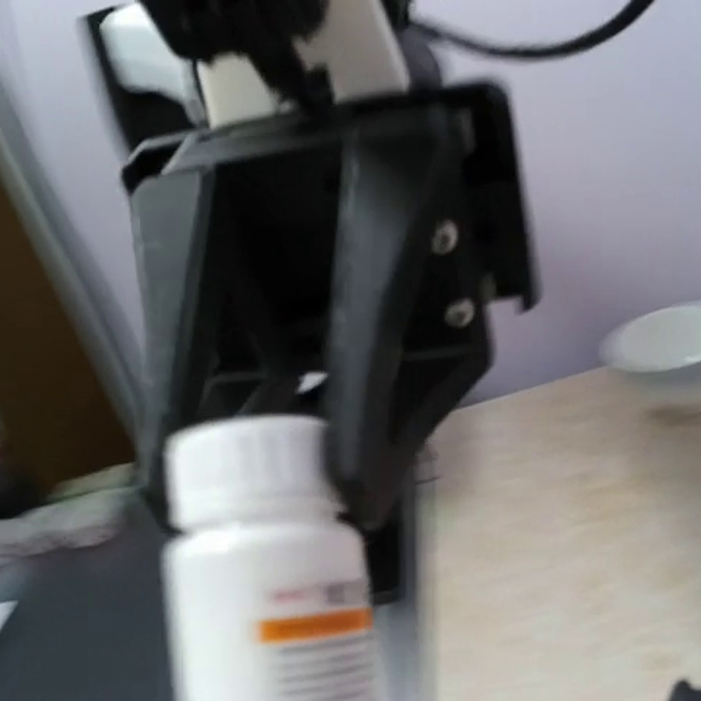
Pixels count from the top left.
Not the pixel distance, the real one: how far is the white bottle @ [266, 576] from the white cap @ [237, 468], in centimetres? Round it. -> Somewhere around 2 cm.
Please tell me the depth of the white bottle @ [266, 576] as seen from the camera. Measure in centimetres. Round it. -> It's about 11 cm away.
